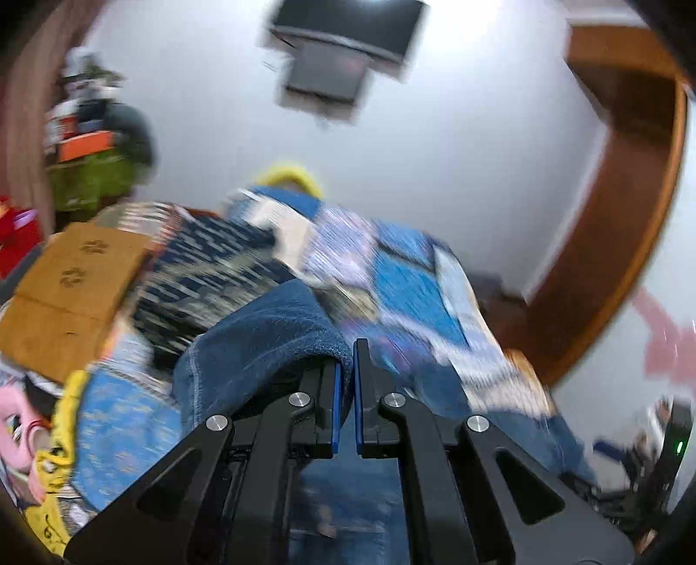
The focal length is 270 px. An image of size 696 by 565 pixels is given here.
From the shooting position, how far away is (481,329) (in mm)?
655

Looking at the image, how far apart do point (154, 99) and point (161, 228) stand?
3.212 feet

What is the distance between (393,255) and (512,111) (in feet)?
4.65

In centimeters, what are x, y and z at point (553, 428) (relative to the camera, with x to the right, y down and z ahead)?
(34.8, 25.0, 30.0)

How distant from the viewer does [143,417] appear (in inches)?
8.17

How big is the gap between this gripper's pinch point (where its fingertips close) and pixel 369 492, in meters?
0.21

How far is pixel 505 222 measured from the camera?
1651 millimetres

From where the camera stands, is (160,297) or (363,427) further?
(160,297)

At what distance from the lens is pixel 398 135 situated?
4.195 feet

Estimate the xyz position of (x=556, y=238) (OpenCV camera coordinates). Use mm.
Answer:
(1770, -363, 1753)

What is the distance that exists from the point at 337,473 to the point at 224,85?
5.149 feet

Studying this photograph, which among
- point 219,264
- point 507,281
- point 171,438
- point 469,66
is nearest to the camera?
point 171,438

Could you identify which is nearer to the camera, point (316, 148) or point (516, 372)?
point (516, 372)

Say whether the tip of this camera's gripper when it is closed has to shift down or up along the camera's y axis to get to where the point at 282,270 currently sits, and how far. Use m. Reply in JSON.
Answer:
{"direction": "up", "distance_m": 0.049}

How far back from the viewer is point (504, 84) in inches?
42.48

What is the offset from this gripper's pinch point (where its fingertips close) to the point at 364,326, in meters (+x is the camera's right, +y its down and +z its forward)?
(0.027, 0.042, 0.317)

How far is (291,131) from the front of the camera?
1.21 meters

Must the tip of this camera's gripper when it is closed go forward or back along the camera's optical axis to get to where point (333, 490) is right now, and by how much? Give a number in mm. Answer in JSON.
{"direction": "forward", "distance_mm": 81}

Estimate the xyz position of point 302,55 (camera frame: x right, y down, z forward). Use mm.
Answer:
(-222, -1069, 919)

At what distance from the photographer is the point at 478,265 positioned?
1851 mm

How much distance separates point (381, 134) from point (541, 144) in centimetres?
117.3

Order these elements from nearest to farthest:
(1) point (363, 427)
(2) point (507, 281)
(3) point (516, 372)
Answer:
(1) point (363, 427) < (3) point (516, 372) < (2) point (507, 281)

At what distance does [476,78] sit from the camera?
1.07 m

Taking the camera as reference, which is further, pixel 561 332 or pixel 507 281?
pixel 507 281

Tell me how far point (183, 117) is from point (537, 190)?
2.33 meters

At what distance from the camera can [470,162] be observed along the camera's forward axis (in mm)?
1389

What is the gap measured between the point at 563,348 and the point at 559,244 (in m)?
0.88
